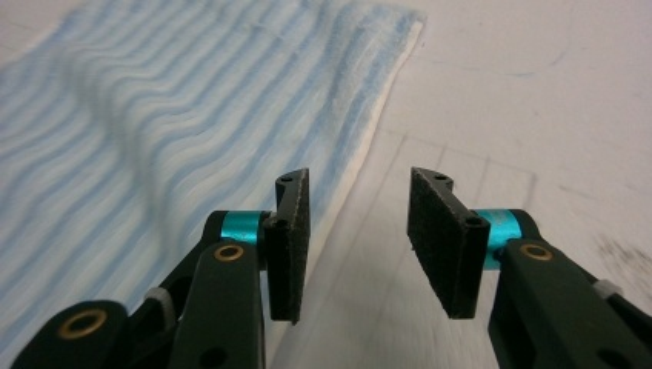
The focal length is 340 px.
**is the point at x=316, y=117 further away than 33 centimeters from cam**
no

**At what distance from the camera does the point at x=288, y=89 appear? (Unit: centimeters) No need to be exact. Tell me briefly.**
The camera sees the point at x=288, y=89 at a depth of 19 centimeters.

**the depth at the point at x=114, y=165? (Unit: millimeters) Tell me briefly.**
The distance from the camera to the point at x=114, y=165 is 173 millimeters.

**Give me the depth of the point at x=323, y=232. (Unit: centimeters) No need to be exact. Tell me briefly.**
From the viewpoint of this photo, the point at x=323, y=232 is 14 centimeters away.

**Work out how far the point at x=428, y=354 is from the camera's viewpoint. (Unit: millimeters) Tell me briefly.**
The point at x=428, y=354 sits 112 millimeters from the camera.

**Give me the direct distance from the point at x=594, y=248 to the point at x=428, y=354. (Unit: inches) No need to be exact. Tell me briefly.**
The Euclidean distance from the point at x=594, y=248 to the point at x=428, y=354 measures 3 inches.

